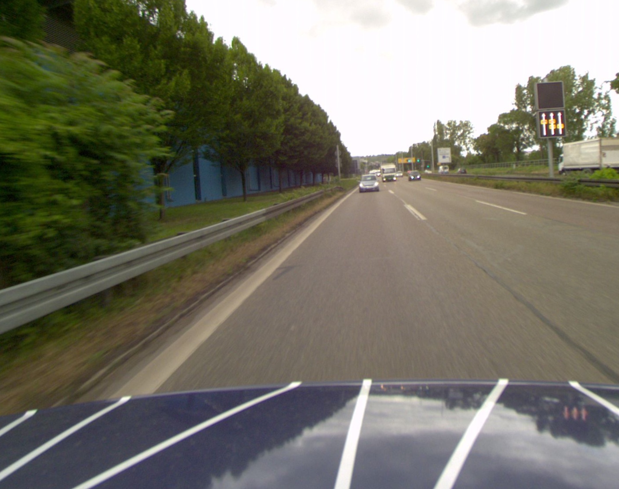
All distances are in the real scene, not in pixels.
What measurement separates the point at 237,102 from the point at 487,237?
23.9 m

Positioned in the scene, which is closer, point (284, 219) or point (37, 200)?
point (37, 200)

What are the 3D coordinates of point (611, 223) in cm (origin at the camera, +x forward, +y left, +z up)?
(1039, -865, 54)

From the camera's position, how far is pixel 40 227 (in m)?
4.50

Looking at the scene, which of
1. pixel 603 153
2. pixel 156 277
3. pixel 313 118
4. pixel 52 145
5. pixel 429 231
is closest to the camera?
pixel 52 145

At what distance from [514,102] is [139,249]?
81501 mm

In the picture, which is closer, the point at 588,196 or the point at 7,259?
the point at 7,259

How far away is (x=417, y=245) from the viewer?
9416 mm

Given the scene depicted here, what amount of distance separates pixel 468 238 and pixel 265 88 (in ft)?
77.3

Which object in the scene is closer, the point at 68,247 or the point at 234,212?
the point at 68,247

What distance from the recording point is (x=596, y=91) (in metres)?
49.7

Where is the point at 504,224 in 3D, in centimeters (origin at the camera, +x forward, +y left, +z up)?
(1152, -594, 57)

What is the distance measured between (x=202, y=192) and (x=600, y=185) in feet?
104

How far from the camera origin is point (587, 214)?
12340mm

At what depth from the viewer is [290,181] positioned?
74034 millimetres

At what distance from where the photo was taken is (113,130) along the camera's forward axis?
488cm

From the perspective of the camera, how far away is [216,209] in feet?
86.3

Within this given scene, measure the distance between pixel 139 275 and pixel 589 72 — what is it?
6807cm

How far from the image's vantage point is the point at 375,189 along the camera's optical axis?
36.5 m

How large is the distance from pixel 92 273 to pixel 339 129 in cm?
6629

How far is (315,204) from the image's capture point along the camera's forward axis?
767 inches

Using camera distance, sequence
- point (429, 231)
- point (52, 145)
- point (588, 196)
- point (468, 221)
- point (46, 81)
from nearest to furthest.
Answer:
point (52, 145)
point (46, 81)
point (429, 231)
point (468, 221)
point (588, 196)

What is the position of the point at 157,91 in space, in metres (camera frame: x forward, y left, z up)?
(15.59, 5.65, 5.85)
